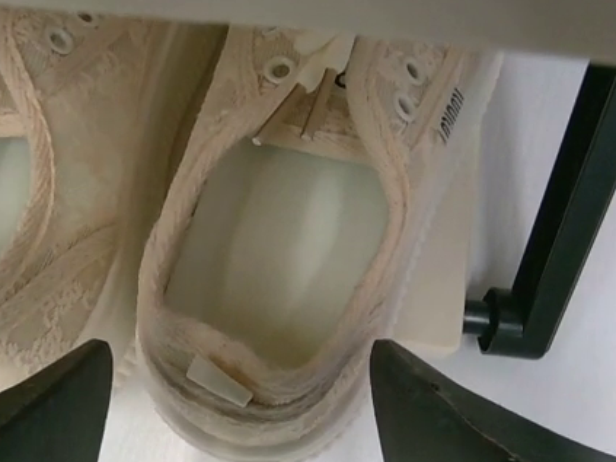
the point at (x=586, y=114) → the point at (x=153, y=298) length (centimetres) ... 14.4
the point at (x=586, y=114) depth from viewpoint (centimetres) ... 18.7
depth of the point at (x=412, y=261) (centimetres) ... 16.3
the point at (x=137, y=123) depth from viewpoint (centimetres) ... 18.0
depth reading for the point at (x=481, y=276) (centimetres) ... 23.9
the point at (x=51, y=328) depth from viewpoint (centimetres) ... 15.2
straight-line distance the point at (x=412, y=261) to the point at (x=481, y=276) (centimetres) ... 8.6
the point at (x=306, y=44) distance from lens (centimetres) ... 14.4
